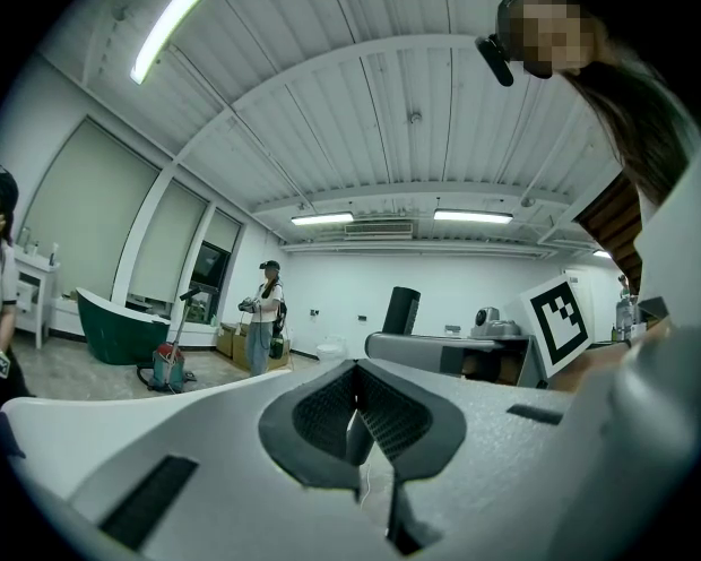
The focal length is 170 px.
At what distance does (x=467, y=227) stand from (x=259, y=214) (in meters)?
4.171

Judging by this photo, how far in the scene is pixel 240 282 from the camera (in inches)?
127.37

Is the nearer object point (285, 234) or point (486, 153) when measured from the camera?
point (486, 153)

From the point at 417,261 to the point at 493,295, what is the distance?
175.4 centimetres

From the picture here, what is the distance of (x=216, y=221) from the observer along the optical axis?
2.745 m

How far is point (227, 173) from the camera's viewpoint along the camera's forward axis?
2224 millimetres

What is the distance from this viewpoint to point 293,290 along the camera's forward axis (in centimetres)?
423.7

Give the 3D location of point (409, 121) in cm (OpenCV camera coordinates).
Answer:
(61.0, -163.7, 131.3)

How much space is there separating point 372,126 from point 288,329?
4.244 meters

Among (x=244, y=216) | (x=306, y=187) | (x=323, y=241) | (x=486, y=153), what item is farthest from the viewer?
(x=323, y=241)

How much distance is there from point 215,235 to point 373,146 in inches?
125.73

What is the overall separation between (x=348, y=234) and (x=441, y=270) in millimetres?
2100

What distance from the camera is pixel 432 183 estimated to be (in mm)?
2044

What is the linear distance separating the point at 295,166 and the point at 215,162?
1371mm

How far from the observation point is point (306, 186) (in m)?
2.531

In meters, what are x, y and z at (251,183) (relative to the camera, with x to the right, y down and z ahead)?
(-1.732, -1.684, 2.498)

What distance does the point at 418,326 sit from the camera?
3.220 m

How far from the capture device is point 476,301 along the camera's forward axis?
297.1 cm

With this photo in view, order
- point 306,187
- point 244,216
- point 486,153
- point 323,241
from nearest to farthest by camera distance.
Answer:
point 486,153, point 306,187, point 244,216, point 323,241

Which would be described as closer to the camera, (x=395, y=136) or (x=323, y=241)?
(x=395, y=136)

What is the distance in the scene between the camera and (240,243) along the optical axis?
3191 millimetres

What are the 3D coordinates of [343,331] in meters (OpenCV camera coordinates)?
(-0.160, 1.123, 3.635)

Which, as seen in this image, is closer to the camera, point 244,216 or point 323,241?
point 244,216
